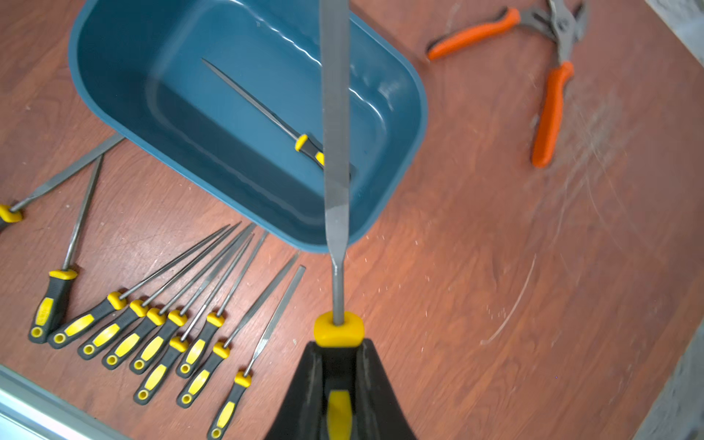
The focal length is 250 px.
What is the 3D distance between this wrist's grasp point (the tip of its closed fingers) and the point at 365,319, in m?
0.186

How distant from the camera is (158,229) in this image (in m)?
0.237

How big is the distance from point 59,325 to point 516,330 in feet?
1.583

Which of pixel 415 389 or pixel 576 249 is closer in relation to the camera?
pixel 415 389

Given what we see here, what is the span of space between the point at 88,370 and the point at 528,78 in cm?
54.5

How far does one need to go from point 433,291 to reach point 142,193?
31.4 centimetres

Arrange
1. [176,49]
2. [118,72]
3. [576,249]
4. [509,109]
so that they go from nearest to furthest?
[118,72]
[176,49]
[509,109]
[576,249]

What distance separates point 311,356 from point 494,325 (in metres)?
0.307

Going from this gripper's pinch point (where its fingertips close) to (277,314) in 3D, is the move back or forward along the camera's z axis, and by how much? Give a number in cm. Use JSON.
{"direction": "forward", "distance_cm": 15.8}

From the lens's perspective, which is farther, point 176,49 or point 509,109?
point 509,109

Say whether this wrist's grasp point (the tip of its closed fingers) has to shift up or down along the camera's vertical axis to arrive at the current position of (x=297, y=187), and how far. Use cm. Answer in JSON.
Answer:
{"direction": "up", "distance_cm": 7.8}

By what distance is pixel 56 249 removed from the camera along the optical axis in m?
0.225

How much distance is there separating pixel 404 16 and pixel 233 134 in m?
0.212

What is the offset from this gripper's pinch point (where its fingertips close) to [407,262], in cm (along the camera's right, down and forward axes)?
(7.2, -0.4, 18.1)

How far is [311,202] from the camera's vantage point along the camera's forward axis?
0.249 metres

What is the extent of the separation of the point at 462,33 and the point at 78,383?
49.8 centimetres

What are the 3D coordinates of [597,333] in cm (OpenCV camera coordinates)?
(33.4, 14.3, 32.2)

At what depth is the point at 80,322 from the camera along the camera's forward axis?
21.7cm

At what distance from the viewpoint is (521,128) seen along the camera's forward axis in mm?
288

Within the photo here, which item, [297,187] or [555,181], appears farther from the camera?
[555,181]

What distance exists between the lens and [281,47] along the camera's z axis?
0.238 metres

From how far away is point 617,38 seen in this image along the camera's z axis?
30.3 cm

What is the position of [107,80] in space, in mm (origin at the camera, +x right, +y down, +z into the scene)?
(-186, -100, 194)

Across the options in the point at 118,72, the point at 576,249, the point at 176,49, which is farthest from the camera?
the point at 576,249

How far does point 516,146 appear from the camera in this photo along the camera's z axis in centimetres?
28.9

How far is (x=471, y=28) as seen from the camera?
0.257 m

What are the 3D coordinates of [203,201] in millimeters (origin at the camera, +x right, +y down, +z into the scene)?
(-135, -14, 240)
